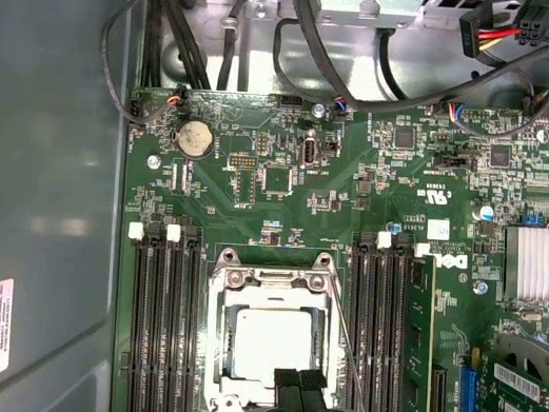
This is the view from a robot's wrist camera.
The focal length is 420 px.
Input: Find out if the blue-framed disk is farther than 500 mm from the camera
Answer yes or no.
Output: not in frame
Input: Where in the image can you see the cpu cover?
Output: (272,280)
